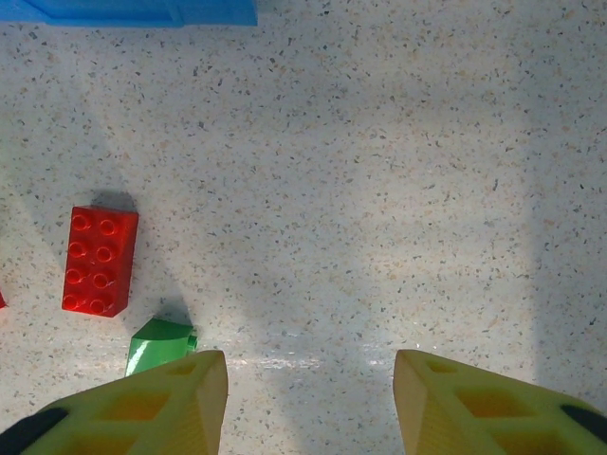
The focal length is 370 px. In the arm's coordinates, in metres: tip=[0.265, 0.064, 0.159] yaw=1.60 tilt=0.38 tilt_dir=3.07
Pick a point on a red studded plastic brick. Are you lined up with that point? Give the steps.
Red studded plastic brick: pixel (101, 260)
Spot straight below the gripper: (299, 265)
Error right in the image ≈ -0.115 m
Error up in the image ≈ 0.009 m
Image right, in the arm's axes = (cos(yaw), sin(yaw)) = (cos(1.60), sin(1.60)) = (-0.029, 1.000)
Image up, in the arm's axes = (-sin(yaw), cos(yaw)) = (-1.000, -0.029)
Move = error right × image right + error up × image up = -0.115 × (-0.029, 1.000) + 0.009 × (-1.000, -0.029) = (-0.006, -0.115) m
Goal = tip + move = (0.265, 0.064) + (-0.006, -0.115) = (0.259, -0.051) m
Distance to move = √((-0.006)² + (-0.115)²) = 0.115 m
Lined up (within 0.02 m)? 0.115 ≥ 0.02, so no
